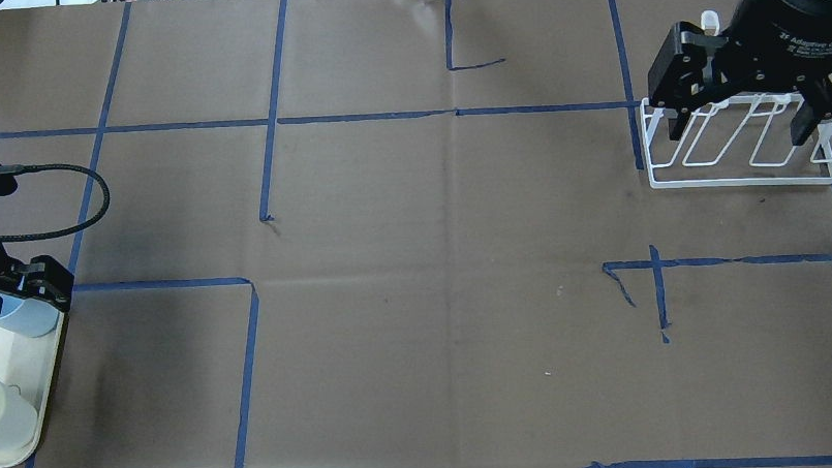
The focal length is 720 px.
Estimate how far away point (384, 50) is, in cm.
103.8
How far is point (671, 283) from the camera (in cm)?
86.2
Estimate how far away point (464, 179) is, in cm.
94.2
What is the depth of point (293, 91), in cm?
101.0
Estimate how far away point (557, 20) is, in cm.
104.0
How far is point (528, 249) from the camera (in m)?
0.893
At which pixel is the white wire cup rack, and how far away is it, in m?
(740, 142), 0.935 m
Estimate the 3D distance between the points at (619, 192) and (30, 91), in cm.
84.5
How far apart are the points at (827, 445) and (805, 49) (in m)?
0.515
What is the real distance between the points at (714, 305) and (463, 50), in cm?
49.6
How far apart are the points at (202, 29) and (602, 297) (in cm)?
71.3
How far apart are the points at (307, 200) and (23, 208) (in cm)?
38.0
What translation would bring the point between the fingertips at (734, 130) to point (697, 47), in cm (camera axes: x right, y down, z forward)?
-6.0, -3.6, -8.8
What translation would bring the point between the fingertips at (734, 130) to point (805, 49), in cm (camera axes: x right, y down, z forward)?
-1.6, -1.8, -14.0
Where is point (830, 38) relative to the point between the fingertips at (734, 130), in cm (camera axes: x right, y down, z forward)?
-0.7, -2.1, -14.9
